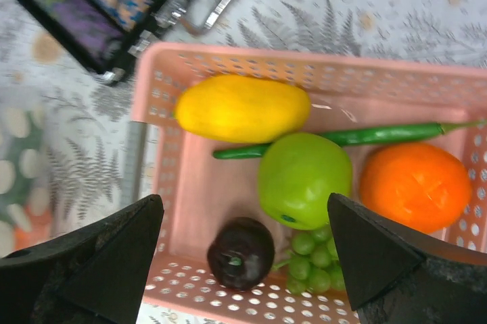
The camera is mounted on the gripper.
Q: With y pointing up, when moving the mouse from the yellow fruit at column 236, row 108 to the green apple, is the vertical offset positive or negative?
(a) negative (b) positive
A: (a) negative
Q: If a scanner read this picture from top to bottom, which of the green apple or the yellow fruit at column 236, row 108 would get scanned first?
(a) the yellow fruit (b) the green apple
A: (a) the yellow fruit
